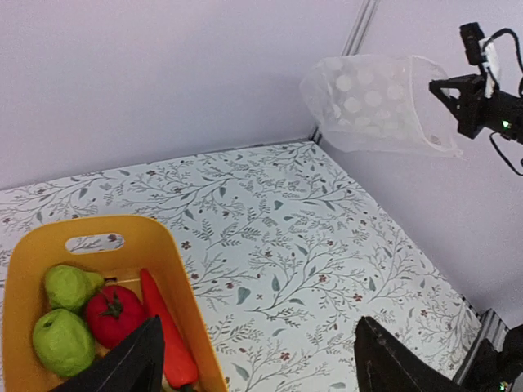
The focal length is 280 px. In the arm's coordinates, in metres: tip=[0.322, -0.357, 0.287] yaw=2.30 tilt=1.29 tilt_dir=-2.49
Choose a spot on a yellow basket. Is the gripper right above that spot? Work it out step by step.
Yellow basket: pixel (149, 247)
Going straight down, the gripper lands: below the image
Gap right in the image ≈ -0.093 m
Gap up in the image ≈ 0.175 m
Image right, in the arm's axes = (cos(yaw), sin(yaw)) = (cos(2.30), sin(2.30)) = (-0.666, 0.746)
Image up, in the arm's axes = (-sin(yaw), cos(yaw)) = (-0.746, -0.666)
Move = gap right × image right + gap up × image up = -0.093 × (-0.666, 0.746) + 0.175 × (-0.746, -0.666) = (-0.069, -0.186) m
Target = tip + move = (0.322, -0.357) + (-0.069, -0.186) = (0.253, -0.543) m
Length of the move = √((-0.069)² + (-0.186)²) = 0.198 m
Lined up (within 0.02 m)? 0.198 ≥ 0.02, so no
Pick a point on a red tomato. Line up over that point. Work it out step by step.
Red tomato: pixel (115, 312)
Going straight down, the gripper lands: below the image
Gap right in the image ≈ -0.110 m
Gap up in the image ≈ 0.073 m
Image right, in the arm's axes = (cos(yaw), sin(yaw)) = (cos(2.30), sin(2.30)) = (-0.666, 0.746)
Image up, in the arm's axes = (-sin(yaw), cos(yaw)) = (-0.746, -0.666)
Move = gap right × image right + gap up × image up = -0.110 × (-0.666, 0.746) + 0.073 × (-0.746, -0.666) = (0.019, -0.131) m
Target = tip + move = (0.322, -0.357) + (0.019, -0.131) = (0.341, -0.488) m
Length of the move = √(0.019² + (-0.131)²) = 0.132 m
Already lined up (within 0.02 m)? 0.132 ≥ 0.02, so no
